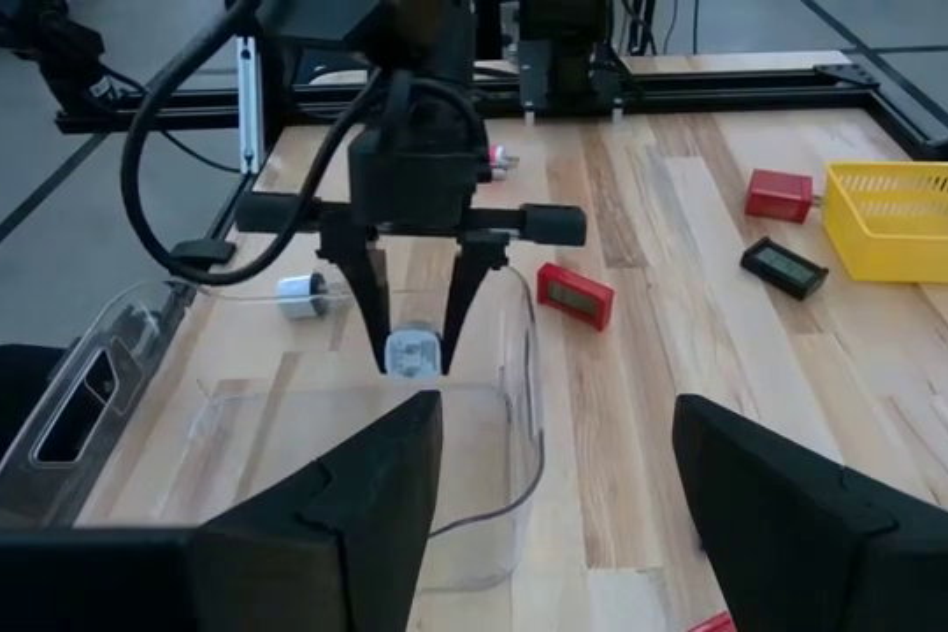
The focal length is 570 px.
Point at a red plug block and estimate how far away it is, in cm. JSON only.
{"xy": [780, 192], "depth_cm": 54.1}
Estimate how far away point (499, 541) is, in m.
0.342
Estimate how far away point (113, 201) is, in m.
2.134
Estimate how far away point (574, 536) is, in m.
0.342
